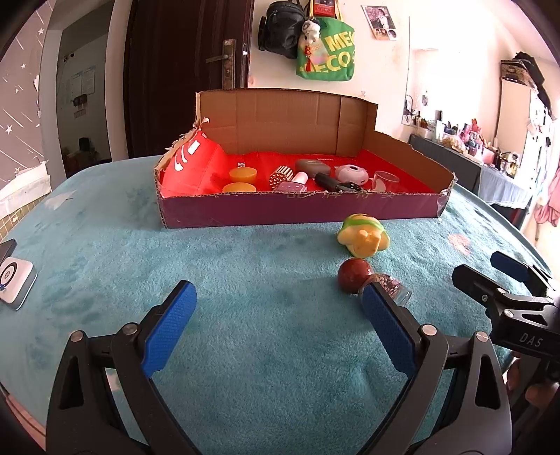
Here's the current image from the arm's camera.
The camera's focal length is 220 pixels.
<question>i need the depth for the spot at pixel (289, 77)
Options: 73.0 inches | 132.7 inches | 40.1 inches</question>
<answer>40.1 inches</answer>
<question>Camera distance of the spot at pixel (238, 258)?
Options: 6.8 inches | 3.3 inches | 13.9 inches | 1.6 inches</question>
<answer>6.8 inches</answer>
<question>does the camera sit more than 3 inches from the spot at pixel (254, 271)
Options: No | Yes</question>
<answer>Yes</answer>
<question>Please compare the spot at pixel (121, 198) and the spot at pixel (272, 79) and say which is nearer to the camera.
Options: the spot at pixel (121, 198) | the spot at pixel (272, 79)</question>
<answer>the spot at pixel (121, 198)</answer>
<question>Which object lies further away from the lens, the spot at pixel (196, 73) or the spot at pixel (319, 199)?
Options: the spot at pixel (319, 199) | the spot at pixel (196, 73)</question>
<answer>the spot at pixel (196, 73)</answer>
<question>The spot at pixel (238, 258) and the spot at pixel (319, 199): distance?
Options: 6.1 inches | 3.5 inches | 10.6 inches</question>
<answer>3.5 inches</answer>
